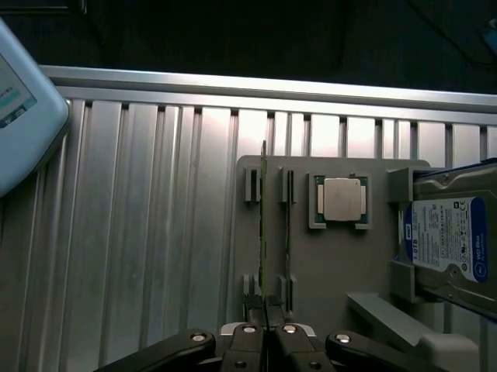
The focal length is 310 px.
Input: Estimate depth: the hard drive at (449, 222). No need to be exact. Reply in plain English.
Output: I'd estimate 24 cm.
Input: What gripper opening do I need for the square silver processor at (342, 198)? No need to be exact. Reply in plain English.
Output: 4 cm
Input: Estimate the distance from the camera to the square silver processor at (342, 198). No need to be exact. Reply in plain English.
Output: About 31 cm.
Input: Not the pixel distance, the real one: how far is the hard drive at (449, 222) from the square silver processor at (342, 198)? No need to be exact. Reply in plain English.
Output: Around 9 cm.
